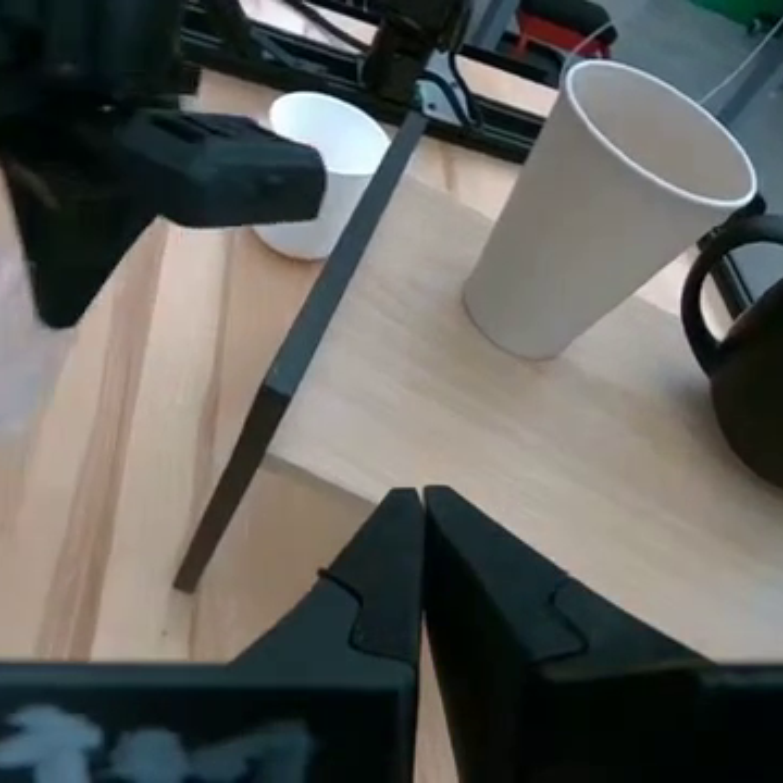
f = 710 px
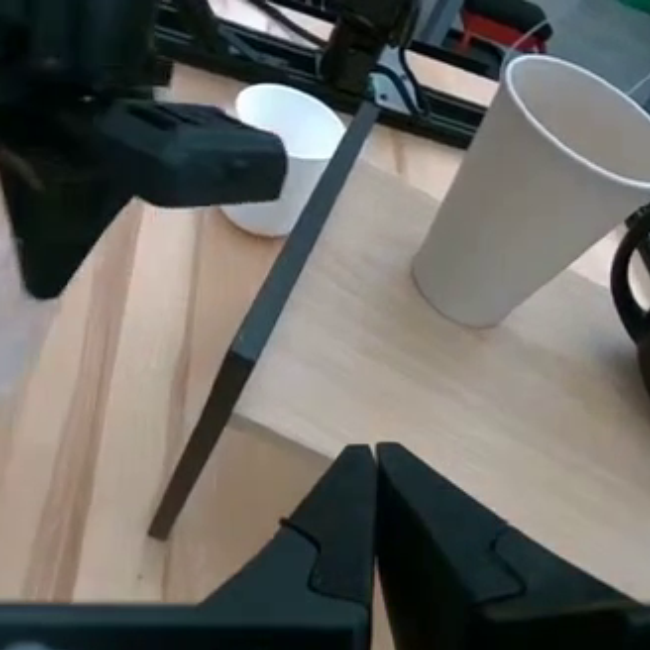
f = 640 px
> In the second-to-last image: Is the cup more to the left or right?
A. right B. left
A
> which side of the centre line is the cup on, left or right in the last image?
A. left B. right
B
